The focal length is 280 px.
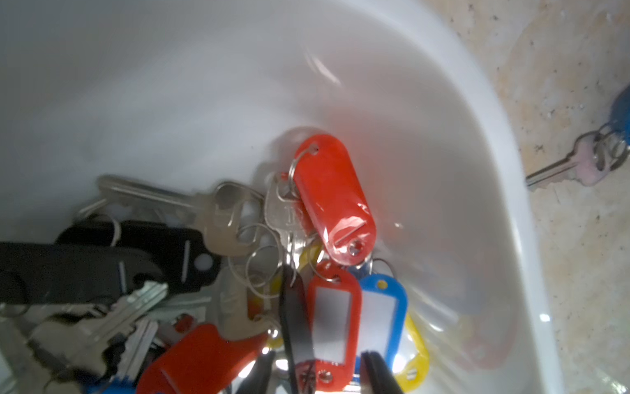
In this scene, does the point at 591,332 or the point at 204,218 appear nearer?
the point at 204,218

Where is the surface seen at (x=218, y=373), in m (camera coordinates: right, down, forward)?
(-0.034, 0.059, 0.097)

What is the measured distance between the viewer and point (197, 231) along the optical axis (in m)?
0.100

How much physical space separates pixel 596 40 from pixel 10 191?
24.5cm

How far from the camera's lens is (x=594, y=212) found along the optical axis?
14.6 centimetres

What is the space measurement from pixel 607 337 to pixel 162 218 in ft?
0.858

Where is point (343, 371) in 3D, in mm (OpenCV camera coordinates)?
(11, 64, 106)

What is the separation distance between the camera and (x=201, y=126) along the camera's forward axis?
0.097 m

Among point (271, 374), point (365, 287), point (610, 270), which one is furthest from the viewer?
point (610, 270)

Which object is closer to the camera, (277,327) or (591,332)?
(277,327)

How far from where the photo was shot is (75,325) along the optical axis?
0.091 m

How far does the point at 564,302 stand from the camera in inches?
5.94

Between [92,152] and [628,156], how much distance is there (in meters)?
0.251

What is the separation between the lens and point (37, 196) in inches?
3.56

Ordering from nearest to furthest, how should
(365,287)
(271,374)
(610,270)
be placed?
(271,374)
(365,287)
(610,270)

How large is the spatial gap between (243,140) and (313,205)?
0.033 metres

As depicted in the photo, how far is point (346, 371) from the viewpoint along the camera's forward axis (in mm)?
106

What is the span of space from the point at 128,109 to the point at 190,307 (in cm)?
6.5

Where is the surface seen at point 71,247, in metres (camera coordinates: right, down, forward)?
(-0.073, 0.014, 0.086)

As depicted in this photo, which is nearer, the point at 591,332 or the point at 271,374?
the point at 271,374

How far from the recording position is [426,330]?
0.129 meters

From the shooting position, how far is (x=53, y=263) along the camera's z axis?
0.084 metres
